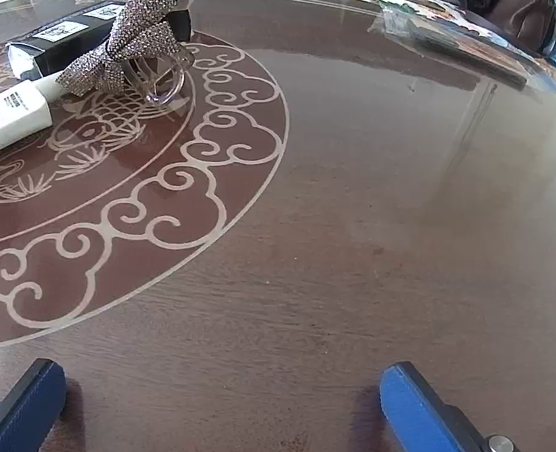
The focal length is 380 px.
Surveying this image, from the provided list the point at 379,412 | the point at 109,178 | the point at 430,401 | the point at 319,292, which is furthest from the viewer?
the point at 109,178

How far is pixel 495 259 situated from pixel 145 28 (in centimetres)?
20.8

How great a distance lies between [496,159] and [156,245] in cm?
23.0

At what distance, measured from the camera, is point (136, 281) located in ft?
0.424

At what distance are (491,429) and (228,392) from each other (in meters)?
0.102

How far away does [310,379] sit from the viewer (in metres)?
0.116

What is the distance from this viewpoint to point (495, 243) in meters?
0.174

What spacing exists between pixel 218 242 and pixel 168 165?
52 mm

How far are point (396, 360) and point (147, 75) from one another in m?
0.189

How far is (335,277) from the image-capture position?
0.474 feet

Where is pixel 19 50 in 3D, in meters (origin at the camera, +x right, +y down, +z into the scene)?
(-0.167, -0.124, 0.187)

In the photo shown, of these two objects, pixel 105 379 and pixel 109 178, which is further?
pixel 109 178

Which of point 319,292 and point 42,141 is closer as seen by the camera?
point 319,292

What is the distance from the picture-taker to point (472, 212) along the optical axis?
0.186 metres

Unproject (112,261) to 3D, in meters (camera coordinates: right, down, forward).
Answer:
(-0.063, 0.013, 0.133)

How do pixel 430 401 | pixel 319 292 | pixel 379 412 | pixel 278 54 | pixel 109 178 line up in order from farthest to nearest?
pixel 278 54 > pixel 109 178 > pixel 319 292 > pixel 379 412 > pixel 430 401

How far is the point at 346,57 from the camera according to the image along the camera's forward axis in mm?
291

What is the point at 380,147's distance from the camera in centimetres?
20.8

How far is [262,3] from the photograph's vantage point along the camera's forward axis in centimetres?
37.5

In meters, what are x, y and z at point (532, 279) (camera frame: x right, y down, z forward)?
(0.136, 0.024, 0.164)

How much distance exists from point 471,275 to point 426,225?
32 millimetres

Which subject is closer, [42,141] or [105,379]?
[105,379]

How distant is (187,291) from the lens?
0.130 meters
